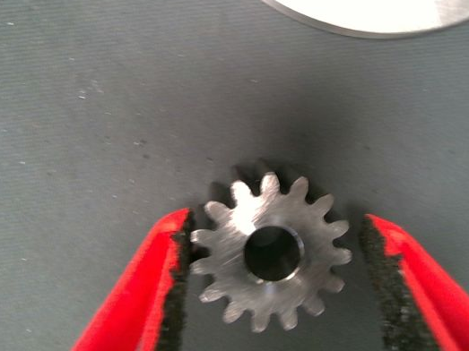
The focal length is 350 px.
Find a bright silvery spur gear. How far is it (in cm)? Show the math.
Position in the image: (289, 247)
Edge pixels: (265, 175), (274, 312)
Size in pixels = √((274 − 265)² + (312 − 175)²) = 137 px
Actual size ≈ 3.5 cm
Distance from the camera = focal length × actual size ÷ size in pixels = 350 × 3.5 ÷ 137 = 8.9 cm
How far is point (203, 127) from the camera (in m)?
0.108
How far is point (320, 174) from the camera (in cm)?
11.2
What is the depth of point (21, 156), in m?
0.105
